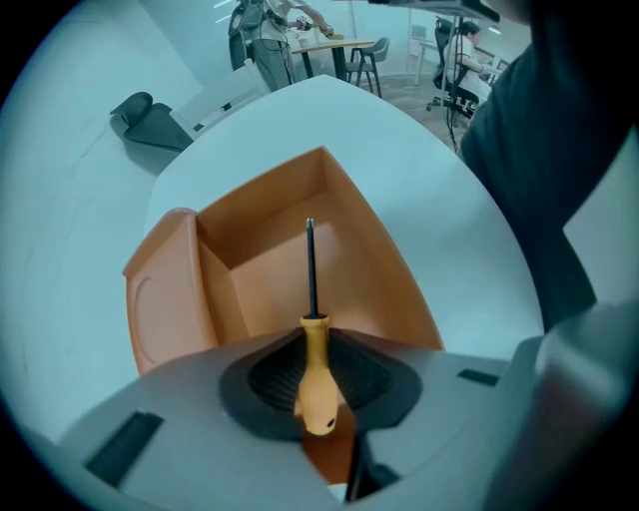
Estimate the distance from the camera to the screwdriver at (318, 377). Report lengths in cm. Reply in plain English.
The depth is 9.3 centimetres.
How much farther from the camera is the point at (404, 126) than the box at (269, 264)? Report lengths in cm. Reply in plain English.
I'd say 2.8 centimetres.
Determine whether the point at (341, 227) is positioned at a distance of less than 8 centimetres from the camera. Write 1 for yes and 0 for no.
0
Depth of the point at (255, 223) from the viewer? Report lengths in cm. Reply in plain English.
14.6 centimetres, roughly.
What is the true 3D distance from the box at (269, 264) to the point at (337, 320)? Report lengths in cm. Reply in plain English.
About 8.2 centimetres apart.
how about the point at (361, 174), is it farther than 8 centimetres from the camera
Write 1 for yes and 0 for no.
1
What's the depth to the point at (319, 260)? Report lengths in cm. Reply in plain English.
It's about 13.4 centimetres away.
